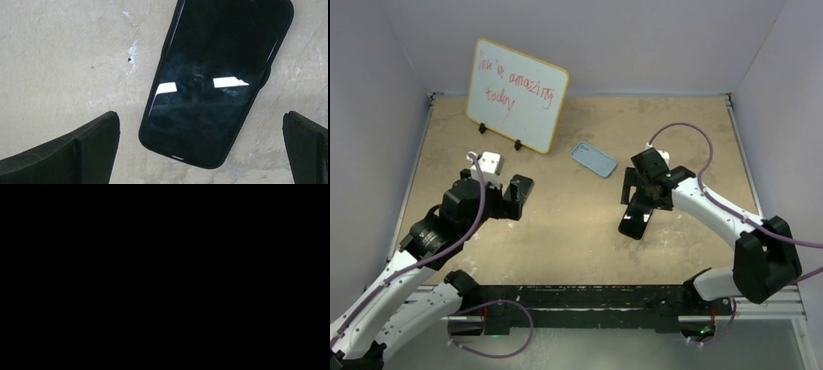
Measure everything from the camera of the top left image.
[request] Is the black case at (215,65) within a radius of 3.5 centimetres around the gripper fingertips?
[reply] No
